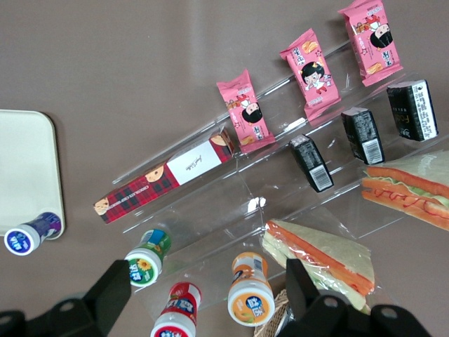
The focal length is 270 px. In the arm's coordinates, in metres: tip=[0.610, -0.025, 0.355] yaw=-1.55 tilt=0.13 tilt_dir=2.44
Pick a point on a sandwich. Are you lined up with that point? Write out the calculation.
Sandwich: pixel (410, 185)
Going straight down, the gripper lands at: (239, 154)
Offset right in the image ≈ 0.193 m
Offset up in the image ≈ 0.001 m
Image right, in the arm's axes = (cos(yaw), sin(yaw)) = (cos(-1.55), sin(-1.55)) = (0.021, -1.000)
Image up, in the arm's axes = (-sin(yaw), cos(yaw)) = (1.000, 0.021)
Move = offset right · image right + offset up · image up = 0.193 · (0.021, -1.000) + 0.001 · (1.000, 0.021) = (0.005, -0.193) m
Target = tip + move = (0.610, -0.025) + (0.005, -0.193) = (0.615, -0.218) m
Distance to move = √(0.005² + (-0.193)²) = 0.193 m
Lined up (within 0.02 m)? 0.193 ≥ 0.02, so no
